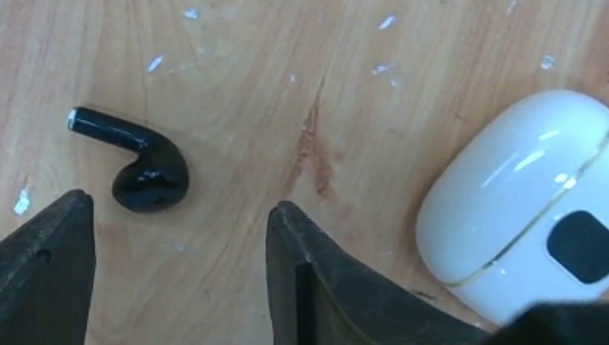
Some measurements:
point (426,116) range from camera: 6.6 inches
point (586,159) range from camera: 6.0 inches
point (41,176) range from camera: 6.1 inches
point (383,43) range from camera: 6.3 inches
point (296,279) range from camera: 3.9 inches
